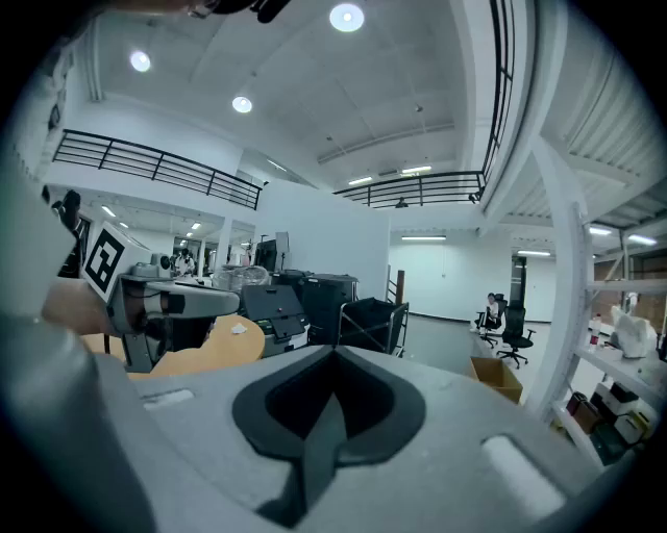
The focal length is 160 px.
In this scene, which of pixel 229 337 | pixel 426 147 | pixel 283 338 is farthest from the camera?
pixel 426 147

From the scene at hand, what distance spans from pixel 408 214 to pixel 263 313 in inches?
145.24

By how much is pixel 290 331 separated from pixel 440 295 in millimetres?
4329

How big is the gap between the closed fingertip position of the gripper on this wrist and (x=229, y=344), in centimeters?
74.5

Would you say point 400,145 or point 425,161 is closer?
point 400,145

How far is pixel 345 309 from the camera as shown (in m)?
1.495

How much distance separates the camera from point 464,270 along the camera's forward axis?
11.747ft

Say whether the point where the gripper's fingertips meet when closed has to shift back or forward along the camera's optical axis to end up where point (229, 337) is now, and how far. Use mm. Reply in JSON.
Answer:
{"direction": "forward", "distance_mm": 550}

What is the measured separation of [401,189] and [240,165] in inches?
205.16

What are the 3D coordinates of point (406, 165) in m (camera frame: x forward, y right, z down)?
(5.601, 3.046, -4.352)

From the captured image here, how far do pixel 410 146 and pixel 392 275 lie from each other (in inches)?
189.43

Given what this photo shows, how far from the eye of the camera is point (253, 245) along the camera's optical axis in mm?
3784

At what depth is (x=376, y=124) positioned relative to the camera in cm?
404.8

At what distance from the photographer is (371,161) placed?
5779mm

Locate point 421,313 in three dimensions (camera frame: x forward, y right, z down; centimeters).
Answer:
(413.9, 252.1, 133.5)

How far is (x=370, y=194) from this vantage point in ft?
13.752

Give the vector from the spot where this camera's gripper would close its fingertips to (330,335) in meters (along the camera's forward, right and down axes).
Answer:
(1.493, -0.034, 0.671)

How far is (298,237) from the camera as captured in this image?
10.018 feet

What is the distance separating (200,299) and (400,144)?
6.852 m

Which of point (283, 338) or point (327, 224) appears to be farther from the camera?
point (327, 224)

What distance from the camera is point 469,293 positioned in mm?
3447

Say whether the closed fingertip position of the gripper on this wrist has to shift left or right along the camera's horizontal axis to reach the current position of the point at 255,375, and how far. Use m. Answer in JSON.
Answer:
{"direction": "left", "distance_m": 0.032}

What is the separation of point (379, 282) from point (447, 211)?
2511 mm

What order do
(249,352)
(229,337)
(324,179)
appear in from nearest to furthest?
(249,352) < (229,337) < (324,179)

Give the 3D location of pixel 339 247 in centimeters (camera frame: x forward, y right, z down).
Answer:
(253.0, 7.4, -33.7)

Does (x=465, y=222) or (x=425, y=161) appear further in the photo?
(x=425, y=161)

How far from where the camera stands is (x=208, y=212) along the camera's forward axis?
3.232 metres
